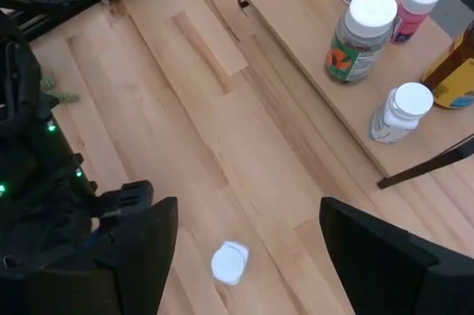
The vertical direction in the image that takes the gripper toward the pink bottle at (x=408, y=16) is up.
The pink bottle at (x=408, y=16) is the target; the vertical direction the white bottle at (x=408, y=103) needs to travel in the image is up.
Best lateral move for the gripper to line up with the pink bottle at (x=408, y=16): right.
